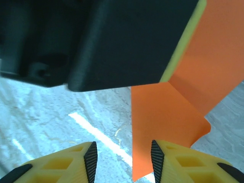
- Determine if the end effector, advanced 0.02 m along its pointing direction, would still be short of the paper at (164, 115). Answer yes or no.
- yes
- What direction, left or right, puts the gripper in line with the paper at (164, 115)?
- From the hand's current position, the paper at (164, 115) is to the right.
